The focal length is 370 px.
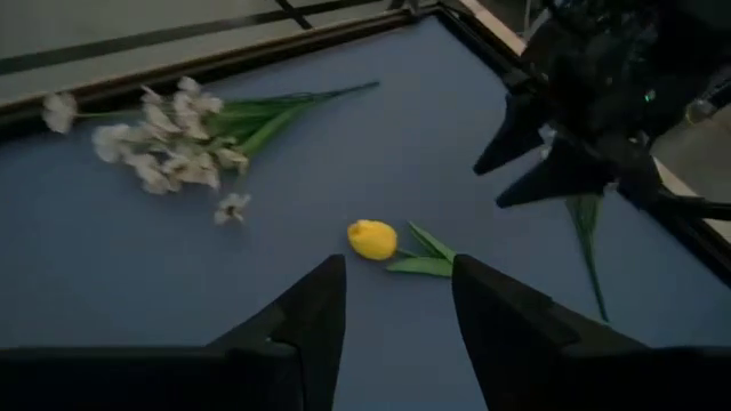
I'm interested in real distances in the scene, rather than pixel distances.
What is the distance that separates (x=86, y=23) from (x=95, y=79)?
60.95 inches

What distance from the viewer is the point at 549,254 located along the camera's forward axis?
0.455 meters

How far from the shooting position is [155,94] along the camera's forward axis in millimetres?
332

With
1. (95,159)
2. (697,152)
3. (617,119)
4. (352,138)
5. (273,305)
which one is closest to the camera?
(273,305)

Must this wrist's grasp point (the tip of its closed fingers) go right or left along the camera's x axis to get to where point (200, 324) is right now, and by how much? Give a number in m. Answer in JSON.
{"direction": "left", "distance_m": 0.134}

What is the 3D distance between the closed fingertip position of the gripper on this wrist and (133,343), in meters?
0.233

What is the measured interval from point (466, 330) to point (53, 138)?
14.28 inches

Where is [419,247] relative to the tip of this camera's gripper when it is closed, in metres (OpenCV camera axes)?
(0.044, 0.021, 0.275)

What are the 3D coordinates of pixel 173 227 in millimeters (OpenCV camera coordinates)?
(-159, 16, 300)

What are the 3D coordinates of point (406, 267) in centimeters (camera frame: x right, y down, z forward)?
(3.7, 5.7, 35.5)

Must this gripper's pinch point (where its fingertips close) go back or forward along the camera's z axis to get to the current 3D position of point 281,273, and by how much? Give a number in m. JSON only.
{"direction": "forward", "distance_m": 0.205}

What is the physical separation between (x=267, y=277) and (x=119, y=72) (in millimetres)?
242

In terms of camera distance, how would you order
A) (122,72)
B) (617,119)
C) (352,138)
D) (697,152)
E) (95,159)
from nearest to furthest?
(617,119), (95,159), (122,72), (352,138), (697,152)

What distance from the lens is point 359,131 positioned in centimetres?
44.0

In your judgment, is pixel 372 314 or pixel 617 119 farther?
pixel 372 314

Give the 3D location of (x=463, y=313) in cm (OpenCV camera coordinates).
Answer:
(2.5, 2.7, 9.6)

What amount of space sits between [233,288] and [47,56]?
1.577 m

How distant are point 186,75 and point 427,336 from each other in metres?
0.345

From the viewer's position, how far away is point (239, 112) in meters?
0.353

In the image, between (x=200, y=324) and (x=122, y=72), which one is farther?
(x=122, y=72)

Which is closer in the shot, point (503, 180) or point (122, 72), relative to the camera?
point (122, 72)

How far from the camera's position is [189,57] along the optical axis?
382mm

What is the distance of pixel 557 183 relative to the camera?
29.8 cm

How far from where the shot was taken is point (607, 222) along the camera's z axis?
1.758ft

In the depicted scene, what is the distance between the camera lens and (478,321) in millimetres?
86

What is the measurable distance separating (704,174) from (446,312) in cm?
334.3

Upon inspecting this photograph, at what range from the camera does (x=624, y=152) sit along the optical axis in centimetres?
23.9
